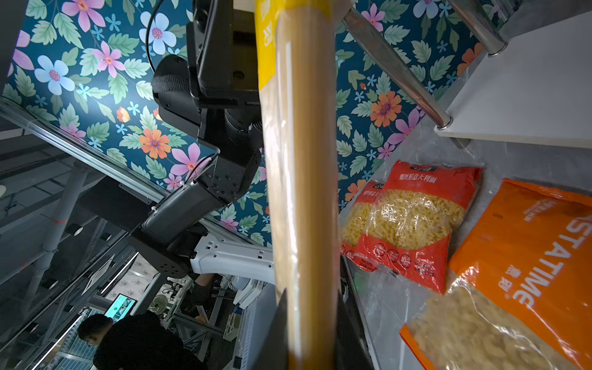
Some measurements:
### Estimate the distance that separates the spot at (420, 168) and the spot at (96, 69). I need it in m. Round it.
The distance is about 0.83 m.

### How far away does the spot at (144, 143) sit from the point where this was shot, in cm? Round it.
The depth is 62 cm.

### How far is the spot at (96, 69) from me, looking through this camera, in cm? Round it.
Its depth is about 54 cm.

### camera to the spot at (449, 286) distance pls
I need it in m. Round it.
Maybe 0.28 m.

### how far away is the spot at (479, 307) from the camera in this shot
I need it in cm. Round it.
Around 25 cm.

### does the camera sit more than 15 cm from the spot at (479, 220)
Yep.

